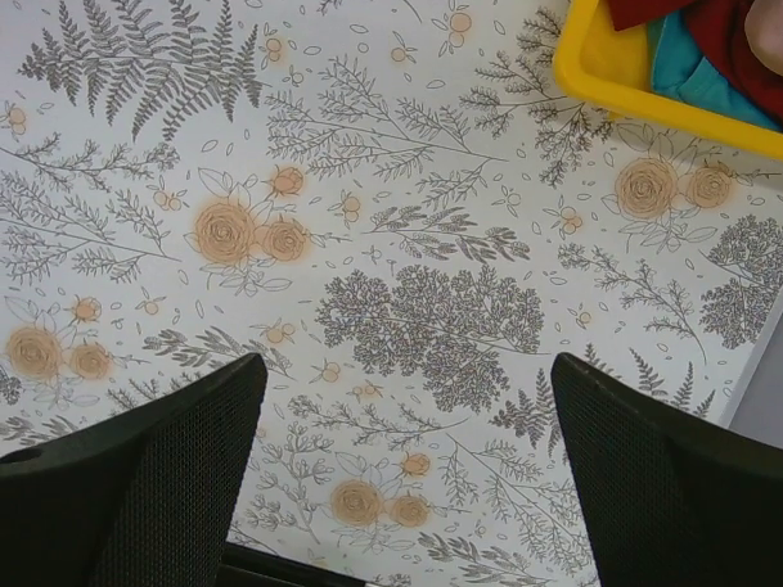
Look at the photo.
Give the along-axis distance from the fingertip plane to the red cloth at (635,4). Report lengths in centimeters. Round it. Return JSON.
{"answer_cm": 23}
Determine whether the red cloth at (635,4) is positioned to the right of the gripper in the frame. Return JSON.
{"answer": true}
